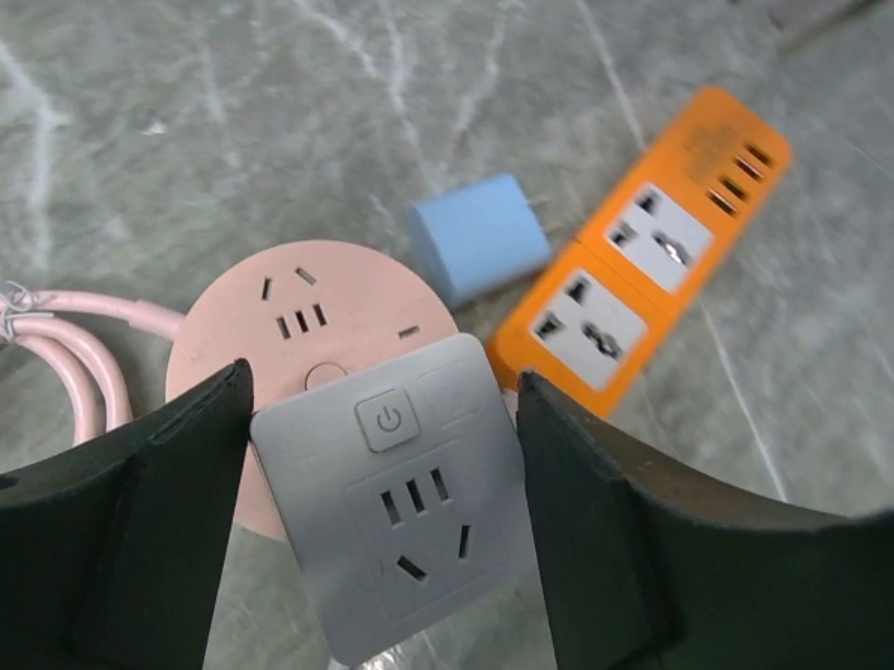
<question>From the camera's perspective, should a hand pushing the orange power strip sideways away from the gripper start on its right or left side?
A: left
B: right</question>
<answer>A</answer>
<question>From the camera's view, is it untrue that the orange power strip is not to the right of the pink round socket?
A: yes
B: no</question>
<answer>A</answer>
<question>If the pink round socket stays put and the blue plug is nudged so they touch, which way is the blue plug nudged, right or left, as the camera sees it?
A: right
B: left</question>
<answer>B</answer>
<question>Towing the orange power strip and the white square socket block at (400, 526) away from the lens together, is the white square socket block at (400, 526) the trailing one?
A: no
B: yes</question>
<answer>B</answer>
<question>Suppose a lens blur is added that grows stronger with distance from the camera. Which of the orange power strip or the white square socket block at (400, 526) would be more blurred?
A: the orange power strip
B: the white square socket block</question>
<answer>A</answer>
